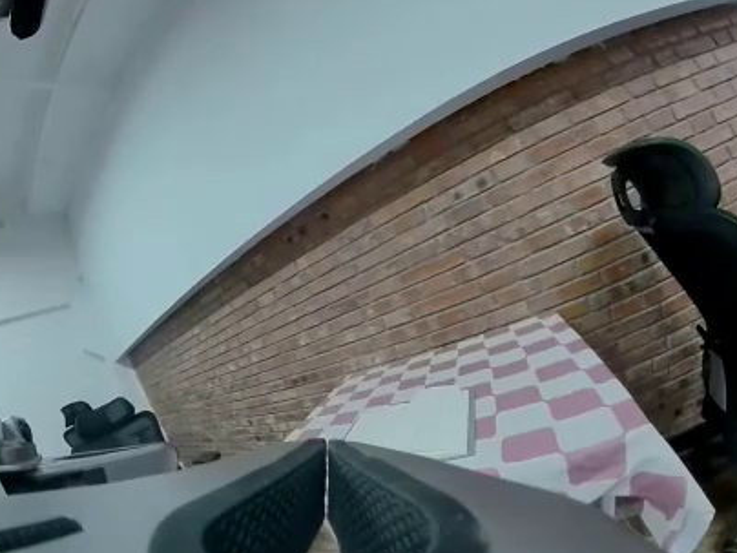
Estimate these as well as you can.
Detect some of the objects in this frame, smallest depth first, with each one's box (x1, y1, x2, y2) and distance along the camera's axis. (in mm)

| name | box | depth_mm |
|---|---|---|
| white flat box | [345, 387, 472, 460] | 500 |
| black office chair | [62, 396, 164, 456] | 1297 |

